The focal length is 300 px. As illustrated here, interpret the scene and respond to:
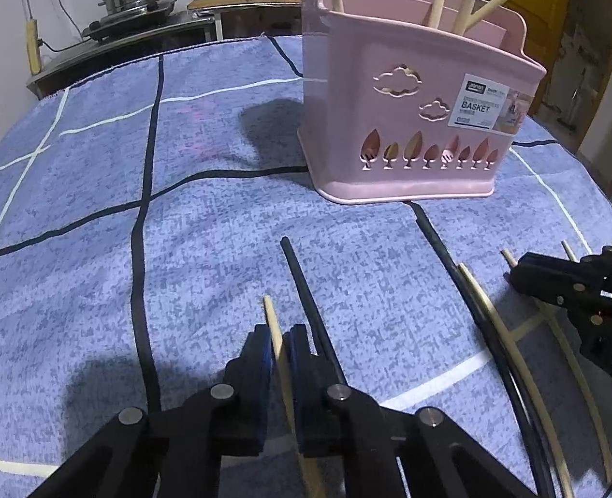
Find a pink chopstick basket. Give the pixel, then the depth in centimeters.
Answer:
[411, 111], 13.7 centimeters

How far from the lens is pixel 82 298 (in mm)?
123

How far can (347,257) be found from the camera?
152 mm

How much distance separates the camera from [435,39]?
4.00 inches

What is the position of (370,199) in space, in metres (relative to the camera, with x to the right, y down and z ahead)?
(0.039, -0.030, 0.177)

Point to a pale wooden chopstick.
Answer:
(273,330)

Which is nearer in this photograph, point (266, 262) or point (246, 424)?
point (246, 424)

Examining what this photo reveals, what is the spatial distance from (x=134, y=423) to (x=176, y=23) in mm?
1073

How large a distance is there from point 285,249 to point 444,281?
0.284ft

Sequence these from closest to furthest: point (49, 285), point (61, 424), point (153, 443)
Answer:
point (153, 443), point (61, 424), point (49, 285)

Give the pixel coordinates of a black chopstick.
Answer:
(305, 290)

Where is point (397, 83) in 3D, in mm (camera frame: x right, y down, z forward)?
(45, -80, 122)

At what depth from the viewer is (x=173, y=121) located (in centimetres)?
22.9

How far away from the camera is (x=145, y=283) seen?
0.429 ft

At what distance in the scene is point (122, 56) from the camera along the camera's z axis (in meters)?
0.73

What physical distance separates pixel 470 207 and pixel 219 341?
17.7 centimetres

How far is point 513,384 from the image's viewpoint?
0.11 m

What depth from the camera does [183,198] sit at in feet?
0.54

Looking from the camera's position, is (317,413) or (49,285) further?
(49,285)

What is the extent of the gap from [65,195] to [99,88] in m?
0.23
